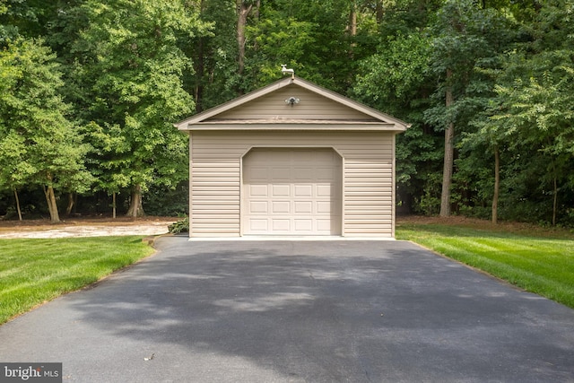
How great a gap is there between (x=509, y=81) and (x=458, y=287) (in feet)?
39.1

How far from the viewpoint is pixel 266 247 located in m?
11.8

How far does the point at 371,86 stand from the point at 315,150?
9944 mm

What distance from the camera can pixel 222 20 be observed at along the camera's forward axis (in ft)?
96.9

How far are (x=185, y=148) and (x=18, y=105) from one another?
24.8 ft

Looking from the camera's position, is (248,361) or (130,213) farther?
(130,213)

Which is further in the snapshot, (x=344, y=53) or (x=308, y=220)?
(x=344, y=53)

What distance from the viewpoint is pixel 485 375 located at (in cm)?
396

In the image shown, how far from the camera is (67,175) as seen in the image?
22.4 meters

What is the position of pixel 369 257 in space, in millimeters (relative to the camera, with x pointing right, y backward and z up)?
(1698, -10195, -1373)

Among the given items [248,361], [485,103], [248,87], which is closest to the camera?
[248,361]

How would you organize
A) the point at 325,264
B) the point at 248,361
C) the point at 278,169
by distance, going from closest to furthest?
the point at 248,361, the point at 325,264, the point at 278,169

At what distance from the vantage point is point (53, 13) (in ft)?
92.5

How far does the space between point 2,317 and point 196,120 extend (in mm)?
8336

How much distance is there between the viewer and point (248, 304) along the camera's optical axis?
20.7 feet

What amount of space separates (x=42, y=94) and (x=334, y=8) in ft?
52.1

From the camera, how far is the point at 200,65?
99.8 feet

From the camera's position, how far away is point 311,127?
43.1 feet

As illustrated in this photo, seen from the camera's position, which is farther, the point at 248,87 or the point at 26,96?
the point at 248,87

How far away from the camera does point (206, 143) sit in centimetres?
1335

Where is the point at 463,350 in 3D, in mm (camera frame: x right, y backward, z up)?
(1632, -4562, -1470)

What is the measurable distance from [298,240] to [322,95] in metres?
4.04

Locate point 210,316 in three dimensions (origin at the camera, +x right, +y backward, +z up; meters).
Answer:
(-0.89, -5.73, -1.45)
